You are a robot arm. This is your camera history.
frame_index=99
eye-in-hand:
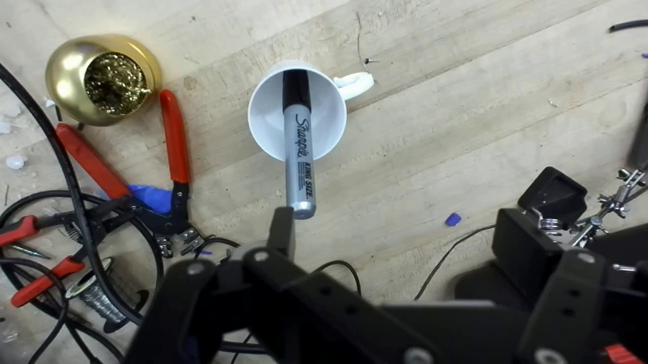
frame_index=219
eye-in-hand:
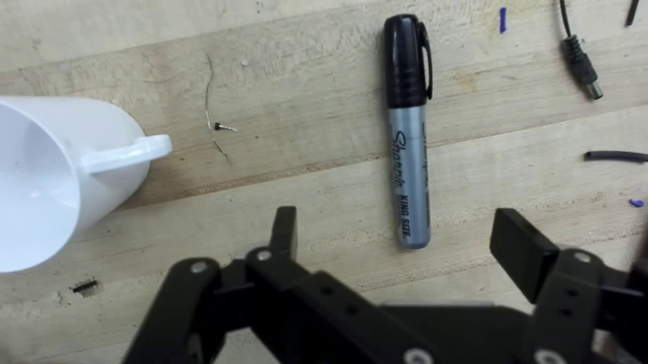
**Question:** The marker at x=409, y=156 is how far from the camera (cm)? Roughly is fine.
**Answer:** 22 centimeters

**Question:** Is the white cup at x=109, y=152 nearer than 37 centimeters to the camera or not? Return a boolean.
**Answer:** true

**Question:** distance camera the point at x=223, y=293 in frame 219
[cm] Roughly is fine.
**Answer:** 11 centimeters

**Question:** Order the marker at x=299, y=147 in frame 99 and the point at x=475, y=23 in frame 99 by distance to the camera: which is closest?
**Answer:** the marker at x=299, y=147 in frame 99

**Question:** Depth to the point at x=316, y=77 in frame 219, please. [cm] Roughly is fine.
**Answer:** 22 centimeters

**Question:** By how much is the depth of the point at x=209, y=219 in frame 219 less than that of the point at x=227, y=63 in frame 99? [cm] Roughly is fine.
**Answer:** 9 centimeters

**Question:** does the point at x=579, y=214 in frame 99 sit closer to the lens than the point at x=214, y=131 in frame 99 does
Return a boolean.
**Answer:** false

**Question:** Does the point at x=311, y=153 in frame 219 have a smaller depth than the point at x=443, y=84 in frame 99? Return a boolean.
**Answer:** true

